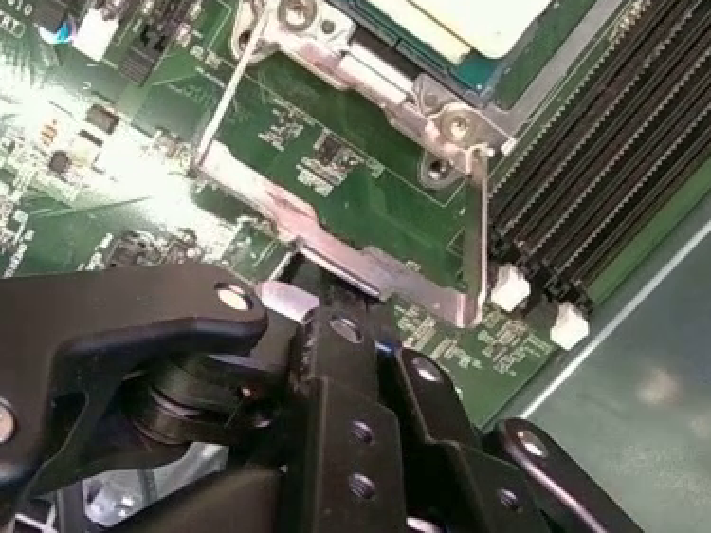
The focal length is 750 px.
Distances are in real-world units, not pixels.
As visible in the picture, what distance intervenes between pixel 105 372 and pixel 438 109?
0.118m

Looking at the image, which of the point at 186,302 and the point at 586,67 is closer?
the point at 186,302

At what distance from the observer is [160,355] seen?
103 mm

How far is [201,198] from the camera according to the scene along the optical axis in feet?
0.640

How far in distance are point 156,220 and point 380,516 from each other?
0.438 feet

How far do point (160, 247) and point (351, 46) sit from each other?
0.236 ft

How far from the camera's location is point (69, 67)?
0.179 m

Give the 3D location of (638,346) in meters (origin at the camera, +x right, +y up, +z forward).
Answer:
(0.073, -0.021, 0.202)

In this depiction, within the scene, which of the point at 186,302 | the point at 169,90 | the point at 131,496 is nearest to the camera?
the point at 186,302

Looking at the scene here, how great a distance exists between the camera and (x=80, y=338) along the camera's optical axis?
0.088 meters

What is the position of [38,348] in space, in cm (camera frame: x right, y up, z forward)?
(-3.6, -0.9, 8.2)

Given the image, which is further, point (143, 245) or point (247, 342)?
point (143, 245)

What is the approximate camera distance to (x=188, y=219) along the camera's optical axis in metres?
0.197

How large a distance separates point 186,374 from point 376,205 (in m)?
0.102

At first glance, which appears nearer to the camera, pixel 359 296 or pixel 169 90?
pixel 359 296

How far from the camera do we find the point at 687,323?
193 mm

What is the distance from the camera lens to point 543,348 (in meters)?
0.224

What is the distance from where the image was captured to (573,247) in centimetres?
20.7

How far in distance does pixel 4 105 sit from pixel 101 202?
33 mm

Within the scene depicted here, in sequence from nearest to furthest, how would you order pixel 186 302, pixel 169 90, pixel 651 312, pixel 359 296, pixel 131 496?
pixel 186 302
pixel 359 296
pixel 169 90
pixel 651 312
pixel 131 496

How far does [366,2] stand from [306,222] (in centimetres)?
5.1

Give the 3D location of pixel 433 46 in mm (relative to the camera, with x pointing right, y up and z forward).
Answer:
(17, 50, 178)

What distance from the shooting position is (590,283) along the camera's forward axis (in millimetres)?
212
